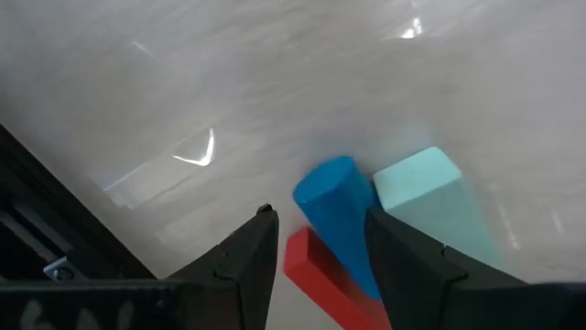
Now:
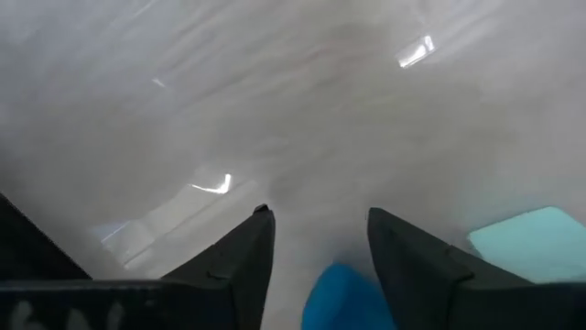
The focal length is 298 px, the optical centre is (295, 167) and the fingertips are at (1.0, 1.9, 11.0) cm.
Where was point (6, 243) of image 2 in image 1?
[13, 174]
